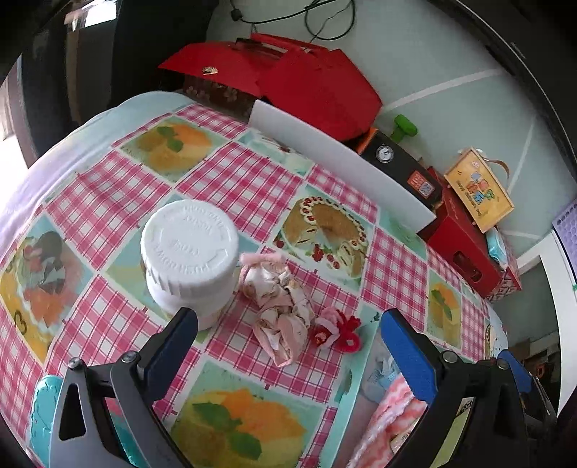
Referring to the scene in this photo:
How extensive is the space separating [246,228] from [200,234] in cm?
13.4

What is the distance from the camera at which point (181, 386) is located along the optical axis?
13.7cm

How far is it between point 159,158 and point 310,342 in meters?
0.277

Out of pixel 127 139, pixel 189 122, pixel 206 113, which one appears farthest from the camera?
pixel 206 113

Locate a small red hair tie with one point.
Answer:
(341, 333)

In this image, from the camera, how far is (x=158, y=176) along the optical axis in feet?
0.716

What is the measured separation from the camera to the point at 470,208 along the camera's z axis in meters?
0.444

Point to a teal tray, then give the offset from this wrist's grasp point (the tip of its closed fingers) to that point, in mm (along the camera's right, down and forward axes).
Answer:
[361, 364], offset (67, 72, 44)

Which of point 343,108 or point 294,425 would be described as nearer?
point 294,425

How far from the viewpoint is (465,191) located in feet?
1.451

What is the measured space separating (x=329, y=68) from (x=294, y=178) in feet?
0.932

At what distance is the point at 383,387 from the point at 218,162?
33.2 cm

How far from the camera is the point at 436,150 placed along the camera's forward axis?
507 millimetres

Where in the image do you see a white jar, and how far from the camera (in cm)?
[189,252], 9.4 cm

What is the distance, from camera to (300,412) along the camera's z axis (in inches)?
6.15

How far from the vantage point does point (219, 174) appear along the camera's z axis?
0.836 ft

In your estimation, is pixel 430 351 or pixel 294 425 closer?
pixel 430 351

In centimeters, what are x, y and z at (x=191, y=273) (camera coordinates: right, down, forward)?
(-4.2, 1.1, 9.0)

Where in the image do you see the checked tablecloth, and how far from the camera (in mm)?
[231,184], 255 mm

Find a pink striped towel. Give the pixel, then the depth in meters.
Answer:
[388, 425], 0.133 meters

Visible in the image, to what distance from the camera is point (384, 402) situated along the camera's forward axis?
0.156 metres

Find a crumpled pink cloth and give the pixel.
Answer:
(280, 301)

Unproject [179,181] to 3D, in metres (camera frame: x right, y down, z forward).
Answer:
(-0.126, -0.077, 0.227)
